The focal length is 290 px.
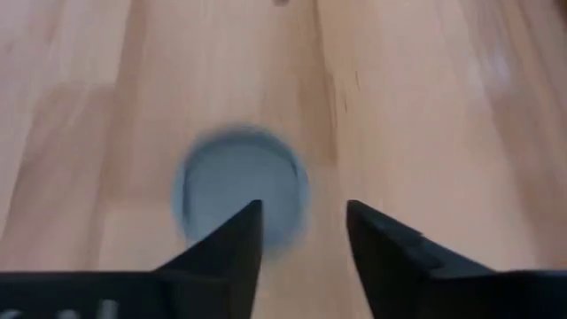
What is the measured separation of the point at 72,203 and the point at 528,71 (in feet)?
1.028

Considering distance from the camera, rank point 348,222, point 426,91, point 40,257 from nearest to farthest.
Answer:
point 348,222
point 40,257
point 426,91

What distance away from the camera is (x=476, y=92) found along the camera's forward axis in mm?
199

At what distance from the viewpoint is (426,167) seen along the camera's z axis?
17.8cm

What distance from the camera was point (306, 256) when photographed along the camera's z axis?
6.16 inches

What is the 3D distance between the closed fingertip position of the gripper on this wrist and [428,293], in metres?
0.055

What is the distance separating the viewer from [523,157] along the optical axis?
18.4cm

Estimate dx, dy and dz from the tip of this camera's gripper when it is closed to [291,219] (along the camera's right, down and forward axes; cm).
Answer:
(-0.4, 1.4, 5.2)

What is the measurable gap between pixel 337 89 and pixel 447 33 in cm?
10.3

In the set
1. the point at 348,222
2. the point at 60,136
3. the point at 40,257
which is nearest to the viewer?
the point at 348,222

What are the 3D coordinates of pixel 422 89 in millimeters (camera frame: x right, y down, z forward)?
(97, -49, 197)

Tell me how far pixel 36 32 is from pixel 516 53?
0.345 meters

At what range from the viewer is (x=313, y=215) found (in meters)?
0.164

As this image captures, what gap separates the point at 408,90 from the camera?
0.644ft

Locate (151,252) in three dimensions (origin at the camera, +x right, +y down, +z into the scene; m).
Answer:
(-0.069, 0.049, 0.153)

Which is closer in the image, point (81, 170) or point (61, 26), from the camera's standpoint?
point (81, 170)

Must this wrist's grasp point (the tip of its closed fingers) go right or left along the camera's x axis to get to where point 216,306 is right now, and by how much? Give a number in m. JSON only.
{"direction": "left", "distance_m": 0.022}

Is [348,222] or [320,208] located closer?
[348,222]

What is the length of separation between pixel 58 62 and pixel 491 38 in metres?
0.310

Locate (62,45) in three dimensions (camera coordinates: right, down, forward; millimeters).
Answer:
(-149, -79, 194)

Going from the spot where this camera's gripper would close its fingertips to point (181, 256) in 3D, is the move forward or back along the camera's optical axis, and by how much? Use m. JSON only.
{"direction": "back", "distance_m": 0.045}

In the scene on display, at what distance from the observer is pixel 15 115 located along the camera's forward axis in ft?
0.573

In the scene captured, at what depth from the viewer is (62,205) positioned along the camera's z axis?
15.8 cm

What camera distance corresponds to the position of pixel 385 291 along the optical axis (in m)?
0.076

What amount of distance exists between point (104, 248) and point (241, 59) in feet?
0.465

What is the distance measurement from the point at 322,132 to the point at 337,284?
3.51 inches

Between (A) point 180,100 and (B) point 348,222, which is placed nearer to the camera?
(B) point 348,222
